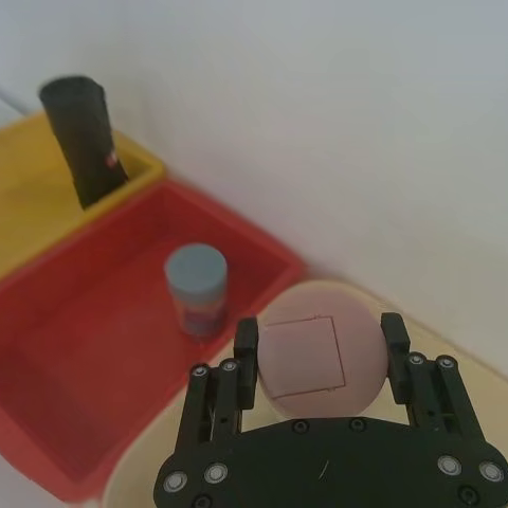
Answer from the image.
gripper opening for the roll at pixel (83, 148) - 0.047 metres
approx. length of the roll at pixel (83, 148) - 0.109 metres
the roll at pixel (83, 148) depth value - 0.365 metres
